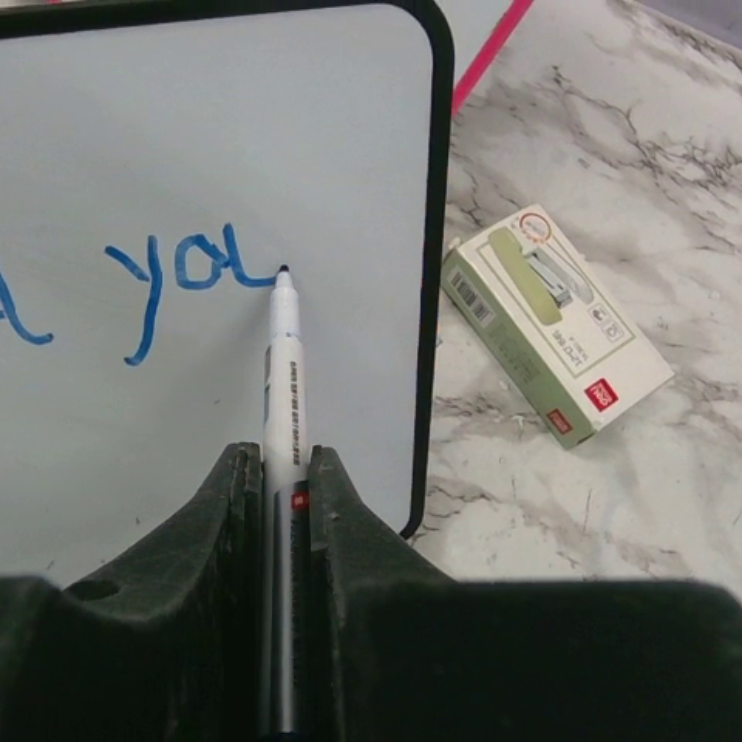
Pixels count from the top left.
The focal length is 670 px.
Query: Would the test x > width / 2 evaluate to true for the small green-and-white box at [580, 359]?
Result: yes
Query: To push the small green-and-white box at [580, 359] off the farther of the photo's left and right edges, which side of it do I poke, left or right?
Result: right
